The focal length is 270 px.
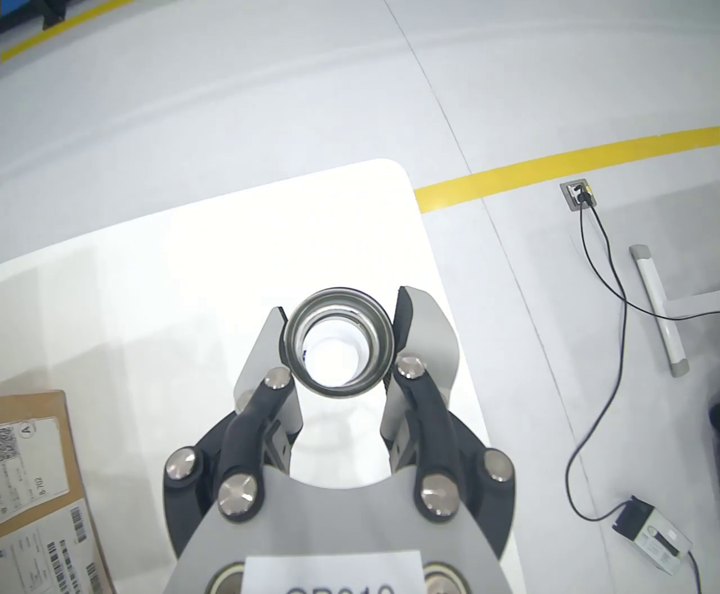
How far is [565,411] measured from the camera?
84.3cm

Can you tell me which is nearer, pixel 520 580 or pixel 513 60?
pixel 520 580

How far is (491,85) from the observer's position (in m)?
1.10

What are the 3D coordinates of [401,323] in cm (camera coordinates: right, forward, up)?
(2.0, 10.5, -1.1)

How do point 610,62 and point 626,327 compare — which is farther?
point 610,62

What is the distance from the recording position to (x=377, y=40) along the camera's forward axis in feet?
3.76

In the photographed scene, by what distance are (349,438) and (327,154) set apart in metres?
1.04

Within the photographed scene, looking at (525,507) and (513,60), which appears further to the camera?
(513,60)

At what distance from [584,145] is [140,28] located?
2.12m

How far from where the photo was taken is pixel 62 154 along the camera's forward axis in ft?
3.47

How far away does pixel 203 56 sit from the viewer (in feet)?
3.73

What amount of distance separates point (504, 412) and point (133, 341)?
0.98 metres

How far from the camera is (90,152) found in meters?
1.05

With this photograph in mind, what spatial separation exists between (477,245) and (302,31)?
4.084 feet

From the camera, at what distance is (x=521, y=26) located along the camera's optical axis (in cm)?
116.9

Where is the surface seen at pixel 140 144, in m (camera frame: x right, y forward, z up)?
(-0.851, 1.056, 0.620)

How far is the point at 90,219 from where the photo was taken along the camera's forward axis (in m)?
1.00

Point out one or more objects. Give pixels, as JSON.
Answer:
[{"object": "hollow metal ring", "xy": [337, 351]}, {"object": "cable", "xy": [623, 338]}]
